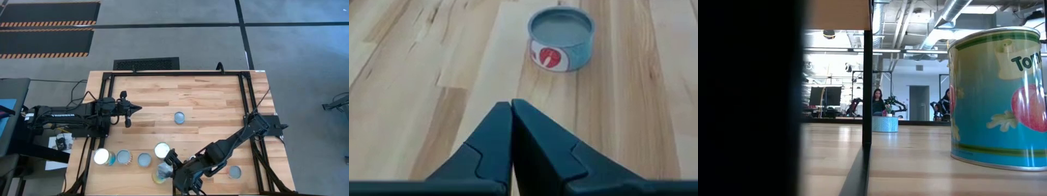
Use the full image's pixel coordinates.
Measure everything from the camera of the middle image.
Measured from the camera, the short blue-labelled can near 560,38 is 33.2 centimetres away.
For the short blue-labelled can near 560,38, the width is 6.0 centimetres.
